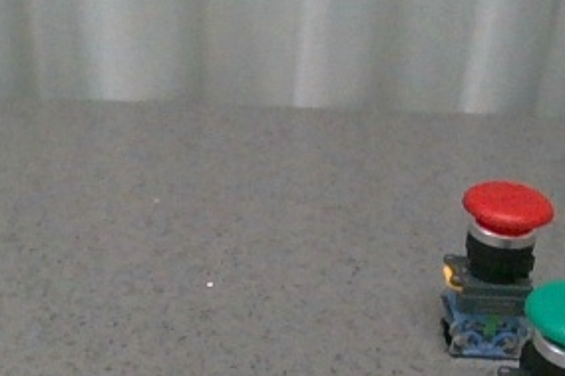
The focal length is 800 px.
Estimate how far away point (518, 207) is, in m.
0.337
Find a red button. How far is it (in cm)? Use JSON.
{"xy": [508, 209], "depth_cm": 33.6}
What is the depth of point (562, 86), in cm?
68.3
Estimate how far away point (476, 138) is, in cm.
62.8
